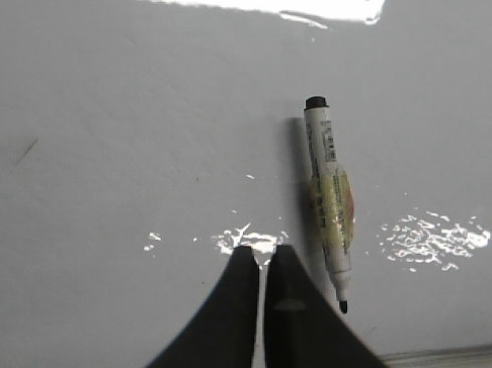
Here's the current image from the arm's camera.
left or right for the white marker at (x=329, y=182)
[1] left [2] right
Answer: [2]
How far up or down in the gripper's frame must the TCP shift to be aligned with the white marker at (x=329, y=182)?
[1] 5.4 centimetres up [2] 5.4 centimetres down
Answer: [2]
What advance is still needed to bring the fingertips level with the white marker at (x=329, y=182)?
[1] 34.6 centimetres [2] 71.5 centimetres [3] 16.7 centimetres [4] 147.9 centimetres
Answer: [3]
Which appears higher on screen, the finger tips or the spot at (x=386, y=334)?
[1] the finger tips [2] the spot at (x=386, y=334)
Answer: [1]
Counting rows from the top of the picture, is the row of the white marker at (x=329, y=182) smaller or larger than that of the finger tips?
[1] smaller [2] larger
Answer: [1]
